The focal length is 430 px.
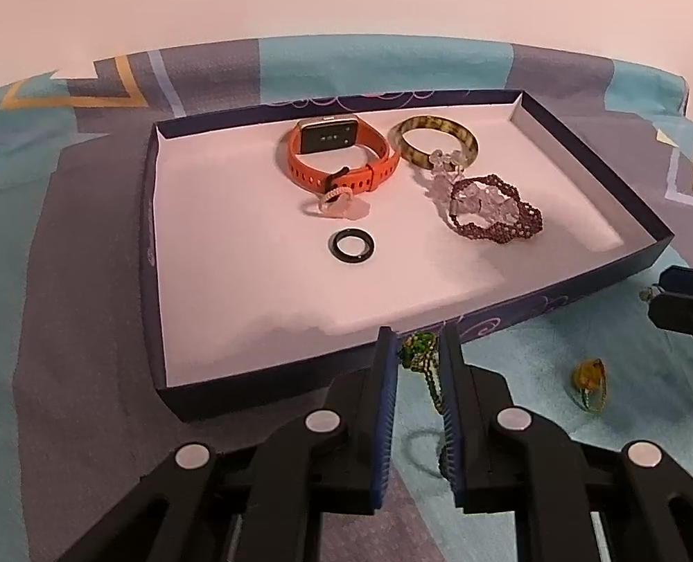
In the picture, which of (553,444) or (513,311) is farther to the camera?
(513,311)

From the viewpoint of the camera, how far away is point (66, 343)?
0.177 m

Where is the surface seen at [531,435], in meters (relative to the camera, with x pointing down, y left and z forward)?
(0.030, -0.033, 0.071)

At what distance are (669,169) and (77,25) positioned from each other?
0.562 metres

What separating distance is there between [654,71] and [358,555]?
652mm

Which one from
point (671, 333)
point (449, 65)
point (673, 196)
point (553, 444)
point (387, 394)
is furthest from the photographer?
point (449, 65)

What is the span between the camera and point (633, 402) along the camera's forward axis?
176 millimetres

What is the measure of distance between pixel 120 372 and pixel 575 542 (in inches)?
7.30

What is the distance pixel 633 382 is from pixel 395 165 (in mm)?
195

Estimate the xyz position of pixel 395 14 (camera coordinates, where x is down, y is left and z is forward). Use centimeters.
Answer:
(-23.8, -3.7, 32.7)

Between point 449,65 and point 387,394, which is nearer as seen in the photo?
point 387,394

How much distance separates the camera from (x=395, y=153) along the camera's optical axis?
0.847ft

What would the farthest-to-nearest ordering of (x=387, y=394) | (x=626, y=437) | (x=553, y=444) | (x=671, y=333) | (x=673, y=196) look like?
(x=673, y=196) > (x=671, y=333) > (x=626, y=437) > (x=387, y=394) > (x=553, y=444)

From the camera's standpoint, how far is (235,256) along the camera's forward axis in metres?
0.220

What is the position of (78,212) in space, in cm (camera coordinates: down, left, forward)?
(-3.7, 17.2, 23.0)

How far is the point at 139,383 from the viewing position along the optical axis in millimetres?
172

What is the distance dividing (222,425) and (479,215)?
190 millimetres

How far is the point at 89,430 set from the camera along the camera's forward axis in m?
0.154

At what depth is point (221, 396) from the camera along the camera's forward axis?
0.155 m

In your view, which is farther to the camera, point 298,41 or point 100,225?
point 298,41

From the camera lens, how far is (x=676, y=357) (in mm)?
192

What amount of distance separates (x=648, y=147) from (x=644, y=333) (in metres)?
0.258

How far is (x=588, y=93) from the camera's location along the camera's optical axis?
42.6 centimetres
